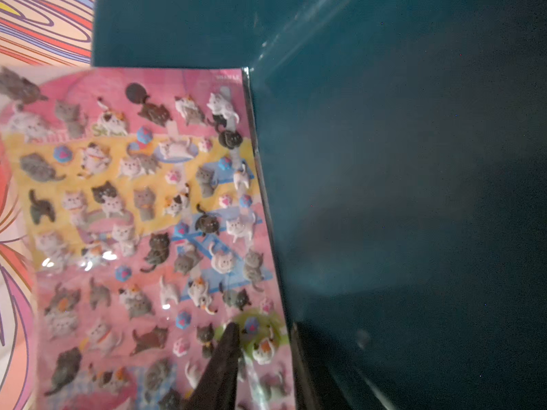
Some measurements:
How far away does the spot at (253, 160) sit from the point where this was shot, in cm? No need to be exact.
12

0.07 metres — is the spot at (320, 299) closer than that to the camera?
nope

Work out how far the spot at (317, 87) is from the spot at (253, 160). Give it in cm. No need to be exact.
5

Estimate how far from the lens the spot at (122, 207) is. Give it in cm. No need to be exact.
10

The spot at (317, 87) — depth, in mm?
95

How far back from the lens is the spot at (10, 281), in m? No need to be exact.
0.45

